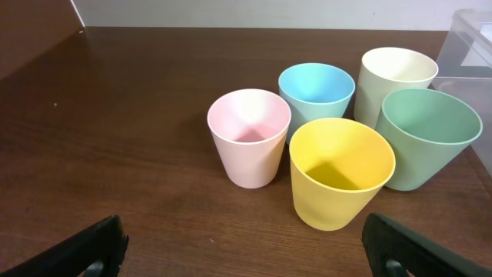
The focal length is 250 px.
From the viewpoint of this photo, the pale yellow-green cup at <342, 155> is nine inches away.
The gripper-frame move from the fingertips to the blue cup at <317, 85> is three inches right, zero inches up and nine inches forward.
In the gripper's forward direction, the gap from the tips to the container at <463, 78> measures eleven inches.
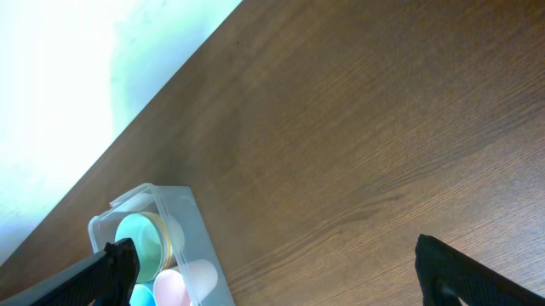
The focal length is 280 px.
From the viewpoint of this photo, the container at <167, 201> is eighteen inches away.
